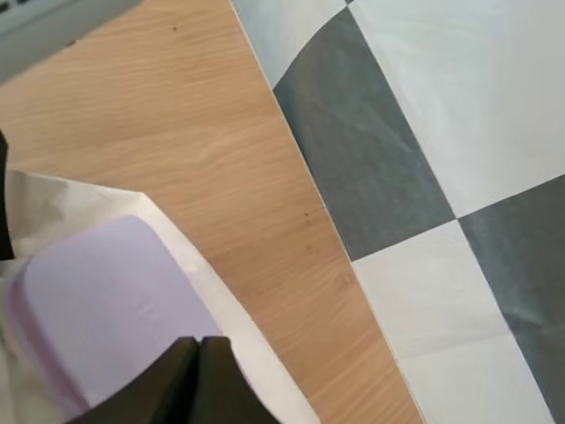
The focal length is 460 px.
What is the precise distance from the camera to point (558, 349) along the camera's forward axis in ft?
0.878

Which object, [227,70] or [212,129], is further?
[227,70]

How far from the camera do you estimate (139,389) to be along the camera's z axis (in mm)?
80

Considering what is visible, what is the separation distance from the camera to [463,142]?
0.935ft

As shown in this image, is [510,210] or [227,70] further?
[227,70]

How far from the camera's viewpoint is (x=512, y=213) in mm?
274

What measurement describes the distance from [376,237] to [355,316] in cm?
5.9

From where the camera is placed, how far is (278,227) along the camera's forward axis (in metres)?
0.316

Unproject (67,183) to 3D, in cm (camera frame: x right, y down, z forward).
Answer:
(-9.1, -1.2, 18.6)

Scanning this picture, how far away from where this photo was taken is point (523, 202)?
26.7 cm

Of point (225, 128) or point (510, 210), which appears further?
point (225, 128)

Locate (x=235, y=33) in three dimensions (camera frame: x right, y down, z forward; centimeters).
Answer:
(-3.7, -13.9, 35.7)

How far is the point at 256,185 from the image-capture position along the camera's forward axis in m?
0.317

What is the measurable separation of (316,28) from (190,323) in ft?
0.792

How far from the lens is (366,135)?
12.64 inches

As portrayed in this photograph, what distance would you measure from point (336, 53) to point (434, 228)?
13.8cm

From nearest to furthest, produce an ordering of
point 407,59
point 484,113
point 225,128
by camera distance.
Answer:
1. point 484,113
2. point 407,59
3. point 225,128

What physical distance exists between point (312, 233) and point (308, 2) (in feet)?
0.544

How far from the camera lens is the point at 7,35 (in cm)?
7.9

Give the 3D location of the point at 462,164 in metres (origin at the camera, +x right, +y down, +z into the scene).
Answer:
(0.111, -0.029, 0.289)

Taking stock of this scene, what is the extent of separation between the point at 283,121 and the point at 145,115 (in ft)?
0.362

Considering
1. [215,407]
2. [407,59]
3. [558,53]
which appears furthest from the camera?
[407,59]

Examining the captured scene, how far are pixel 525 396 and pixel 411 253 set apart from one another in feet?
0.369
